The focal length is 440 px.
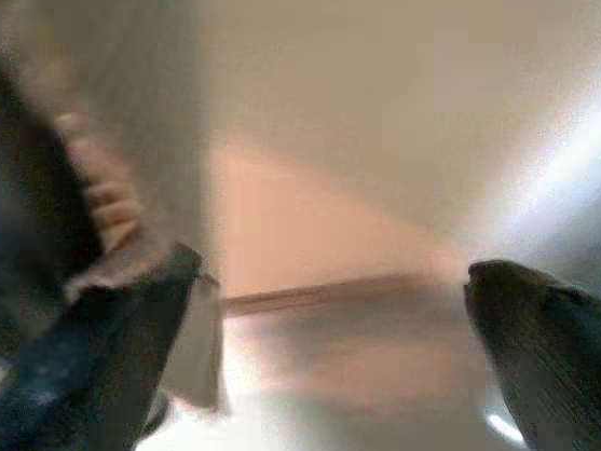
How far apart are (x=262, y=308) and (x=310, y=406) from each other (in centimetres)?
21.2

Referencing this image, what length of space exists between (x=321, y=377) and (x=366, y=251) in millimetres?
277

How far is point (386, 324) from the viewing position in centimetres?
91.8

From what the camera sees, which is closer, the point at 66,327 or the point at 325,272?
the point at 66,327

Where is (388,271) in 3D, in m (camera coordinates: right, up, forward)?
(0.169, -0.087, 0.832)

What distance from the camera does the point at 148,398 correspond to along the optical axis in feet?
0.24

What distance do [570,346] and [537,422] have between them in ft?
0.05

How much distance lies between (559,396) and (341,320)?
0.87 meters

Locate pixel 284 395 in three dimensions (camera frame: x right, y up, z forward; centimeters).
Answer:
(-3.2, -33.2, 84.7)

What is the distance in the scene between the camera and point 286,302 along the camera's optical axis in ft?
2.91

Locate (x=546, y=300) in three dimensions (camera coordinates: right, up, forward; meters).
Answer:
(0.043, -0.013, 0.076)

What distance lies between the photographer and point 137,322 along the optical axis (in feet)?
0.23

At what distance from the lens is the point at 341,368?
877 mm

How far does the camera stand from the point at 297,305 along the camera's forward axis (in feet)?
2.97

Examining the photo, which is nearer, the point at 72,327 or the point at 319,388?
the point at 72,327

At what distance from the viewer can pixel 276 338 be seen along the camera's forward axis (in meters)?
0.90

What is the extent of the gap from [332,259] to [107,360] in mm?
739

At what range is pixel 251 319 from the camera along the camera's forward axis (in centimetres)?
91.4

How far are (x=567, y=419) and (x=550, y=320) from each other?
0.01 m

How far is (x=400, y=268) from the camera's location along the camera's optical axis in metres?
0.83

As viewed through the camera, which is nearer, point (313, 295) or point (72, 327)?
point (72, 327)
